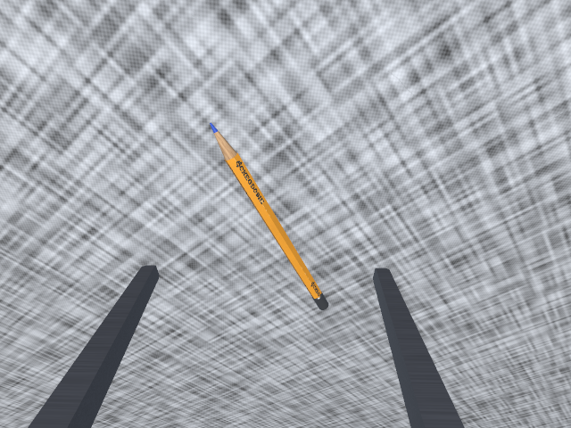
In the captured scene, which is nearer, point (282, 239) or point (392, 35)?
point (392, 35)

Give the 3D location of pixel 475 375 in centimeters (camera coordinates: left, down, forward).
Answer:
(-17.8, 15.1, 28.4)

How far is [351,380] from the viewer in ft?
0.938

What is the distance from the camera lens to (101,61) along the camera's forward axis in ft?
0.413

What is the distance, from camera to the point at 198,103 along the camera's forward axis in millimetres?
137

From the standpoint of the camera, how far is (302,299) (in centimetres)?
21.6

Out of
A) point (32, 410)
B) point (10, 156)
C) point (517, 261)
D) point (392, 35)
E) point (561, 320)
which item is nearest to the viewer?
point (392, 35)

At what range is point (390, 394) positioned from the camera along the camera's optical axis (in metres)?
0.304

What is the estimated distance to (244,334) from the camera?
24.1 cm

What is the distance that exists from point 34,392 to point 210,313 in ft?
0.723

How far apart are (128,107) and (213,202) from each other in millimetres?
60

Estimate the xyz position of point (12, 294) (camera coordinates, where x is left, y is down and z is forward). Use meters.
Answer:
(0.188, 0.056, 0.209)

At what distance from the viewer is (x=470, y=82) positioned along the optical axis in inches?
5.23

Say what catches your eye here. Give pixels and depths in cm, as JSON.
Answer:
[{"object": "pencil", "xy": [268, 218], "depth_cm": 16.5}]

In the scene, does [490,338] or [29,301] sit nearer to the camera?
[29,301]

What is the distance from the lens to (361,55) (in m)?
0.126

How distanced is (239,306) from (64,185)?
13.1cm

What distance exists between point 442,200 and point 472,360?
18.6 cm
